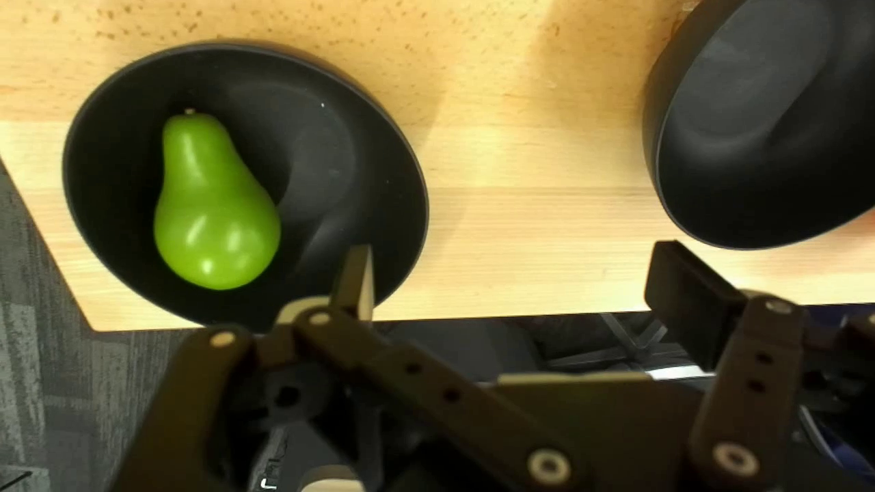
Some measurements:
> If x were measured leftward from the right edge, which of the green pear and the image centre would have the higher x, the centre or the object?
The object.
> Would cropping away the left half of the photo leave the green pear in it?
No.
